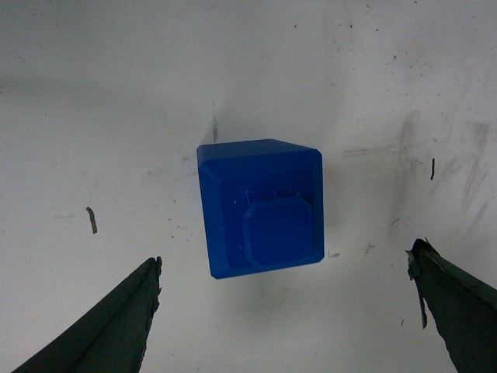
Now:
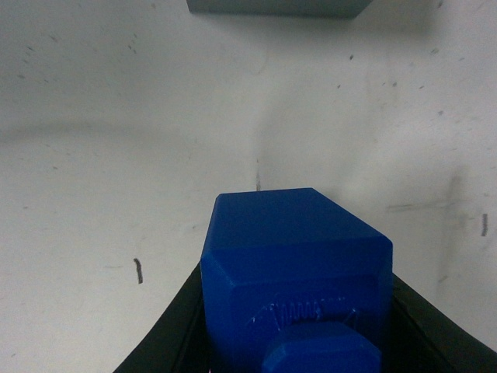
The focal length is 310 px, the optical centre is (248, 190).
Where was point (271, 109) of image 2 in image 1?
[226, 48]
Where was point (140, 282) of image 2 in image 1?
[94, 232]
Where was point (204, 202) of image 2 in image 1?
[159, 147]
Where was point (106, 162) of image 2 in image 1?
[48, 103]
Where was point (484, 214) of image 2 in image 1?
[433, 159]
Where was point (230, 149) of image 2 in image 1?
[184, 90]
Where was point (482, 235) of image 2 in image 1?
[431, 178]
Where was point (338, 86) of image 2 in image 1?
[295, 26]
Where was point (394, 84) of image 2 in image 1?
[351, 25]
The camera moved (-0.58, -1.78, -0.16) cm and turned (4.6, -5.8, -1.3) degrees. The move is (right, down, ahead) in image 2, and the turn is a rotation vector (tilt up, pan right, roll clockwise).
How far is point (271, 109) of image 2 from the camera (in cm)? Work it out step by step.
In image 1: (226, 48)
Lens distortion: small
Corrected for the turn = (226, 48) rotated by (-4.6, 5.8, 1.3) degrees = (260, 77)
Disparity in y = 77 - 109 = -32 px
Pixels from centre = 77 - 190 = -113 px
Depth = (focal length * move down - pixels from centre * move ahead) / disparity = (310 * (-1.78) - (-113) * (-0.16)) / (-32) = (-551.8 - 18.08) / (-32) = -569.88 / (-32) = 17.8 cm
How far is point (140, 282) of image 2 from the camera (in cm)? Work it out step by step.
In image 1: (94, 232)
Lens distortion: small
Corrected for the turn = (94, 232) rotated by (-4.6, 5.8, 1.3) degrees = (128, 252)
Disparity in y = 252 - 282 = -30 px
Pixels from centre = 252 - 190 = 62 px
Depth = (focal length * move down - pixels from centre * move ahead) / disparity = (310 * (-1.78) - 62 * (-0.16)) / (-30) = (-551.8 - (-9.92)) / (-30) = -541.88 / (-30) = 18.1 cm
